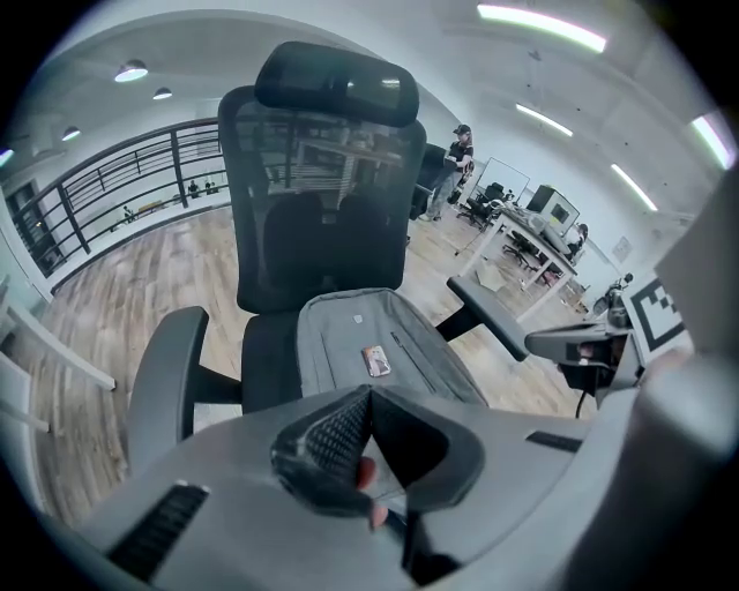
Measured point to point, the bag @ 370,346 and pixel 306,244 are 27.2 cm apart.
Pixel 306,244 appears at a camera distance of 37.9 cm.
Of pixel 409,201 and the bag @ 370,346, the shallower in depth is the bag @ 370,346.
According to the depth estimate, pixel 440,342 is 37.4 cm from the camera.
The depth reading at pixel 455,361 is 33.7 cm.
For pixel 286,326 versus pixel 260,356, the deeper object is pixel 286,326.
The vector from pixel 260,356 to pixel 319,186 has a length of 38.7 cm.
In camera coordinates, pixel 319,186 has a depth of 33.8 cm.
